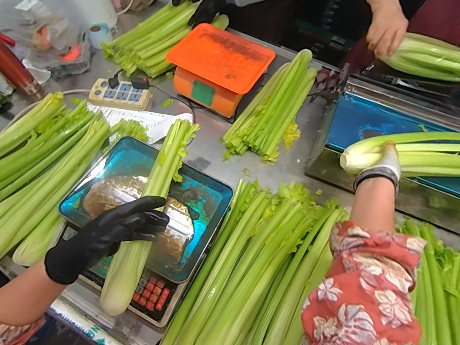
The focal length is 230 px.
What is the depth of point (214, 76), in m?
0.743
